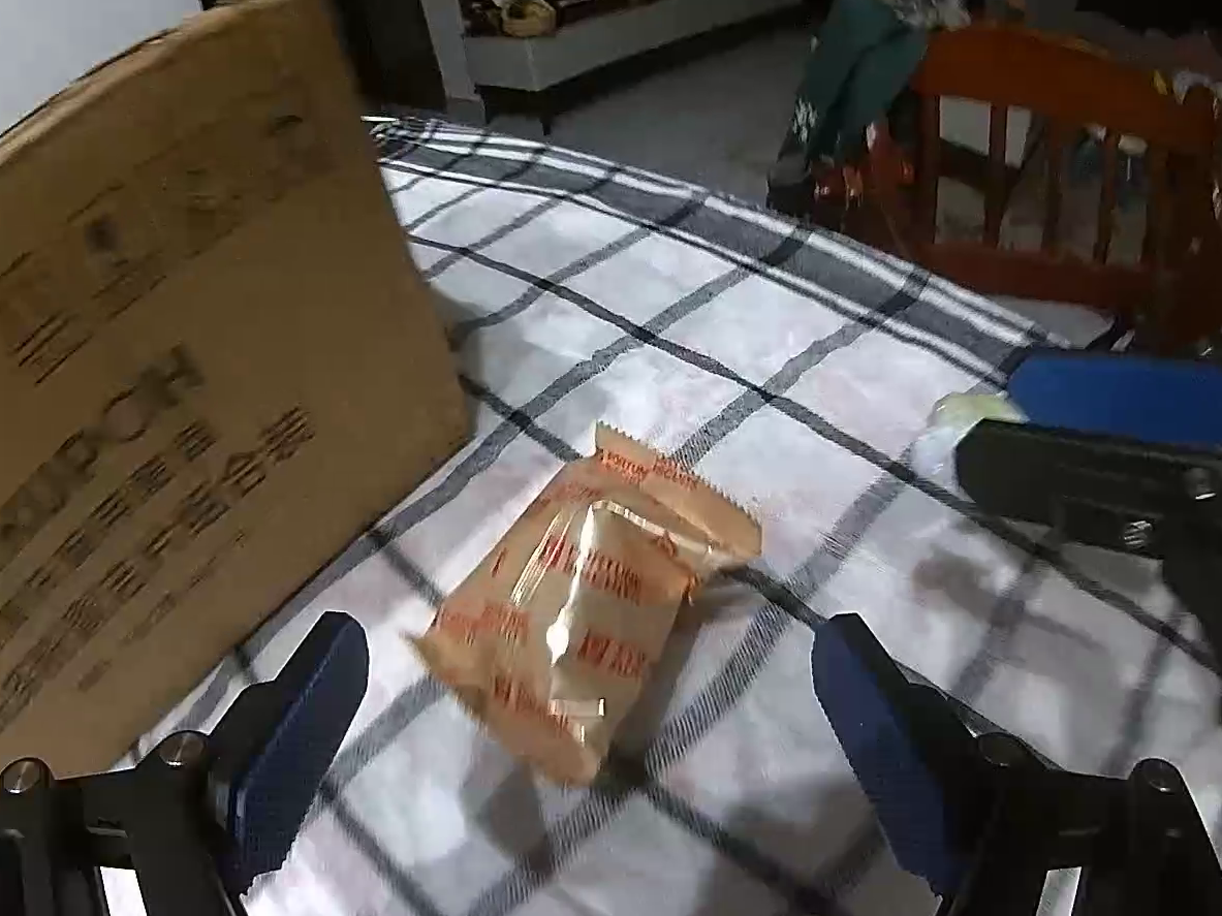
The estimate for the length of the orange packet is 79 mm.
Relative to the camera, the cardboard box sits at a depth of 109 mm.
